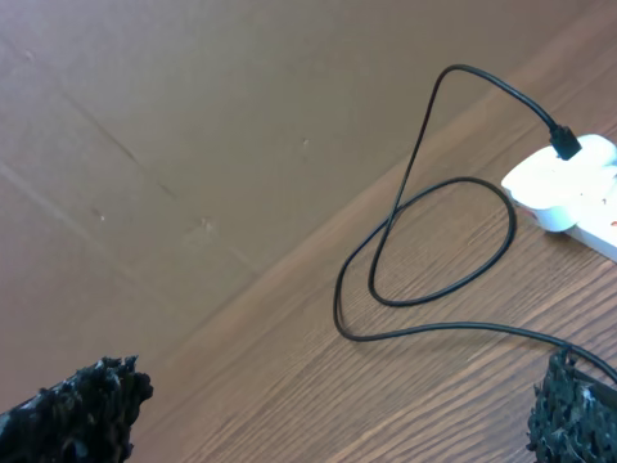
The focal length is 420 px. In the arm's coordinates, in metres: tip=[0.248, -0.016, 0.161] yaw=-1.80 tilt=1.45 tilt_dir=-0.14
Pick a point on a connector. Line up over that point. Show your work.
Connector: pixel (563, 139)
Where the gripper would land: below the image
Error right in the image ≈ 0.104 m
Error up in the image ≈ 0.205 m
Image right, in the arm's axes = (cos(yaw), sin(yaw)) = (cos(-1.80), sin(-1.80)) = (-0.227, -0.974)
Image up, in the arm's axes = (-sin(yaw), cos(yaw)) = (0.974, -0.227)
Move = error right × image right + error up × image up = 0.104 × (-0.227, -0.974) + 0.205 × (0.974, -0.227) = (0.176, -0.148) m
Target = tip + move = (0.248, -0.016) + (0.176, -0.148) = (0.424, -0.164) m
Length of the move = √(0.176² + (-0.148)²) = 0.230 m
Lined up before the move (within 0.02 m)? 0.230 ≥ 0.02, so no
